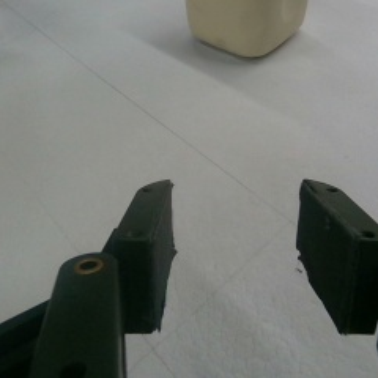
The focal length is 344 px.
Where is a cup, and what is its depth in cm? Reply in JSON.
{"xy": [248, 24], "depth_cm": 24.6}
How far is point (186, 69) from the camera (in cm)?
27.3
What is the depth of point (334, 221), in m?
0.081
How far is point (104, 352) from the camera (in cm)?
5.0
